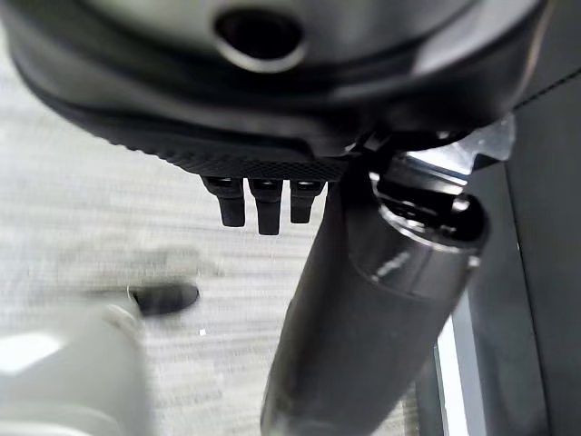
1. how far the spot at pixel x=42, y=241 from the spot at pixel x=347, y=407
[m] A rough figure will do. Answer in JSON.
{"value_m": 0.61}
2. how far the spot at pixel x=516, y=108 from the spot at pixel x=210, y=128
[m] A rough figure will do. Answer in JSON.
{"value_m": 0.95}
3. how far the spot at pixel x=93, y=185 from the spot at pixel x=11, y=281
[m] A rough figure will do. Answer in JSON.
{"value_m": 0.20}
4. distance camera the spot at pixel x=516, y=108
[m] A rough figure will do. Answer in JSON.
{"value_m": 0.73}
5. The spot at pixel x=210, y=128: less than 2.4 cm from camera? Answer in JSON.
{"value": false}
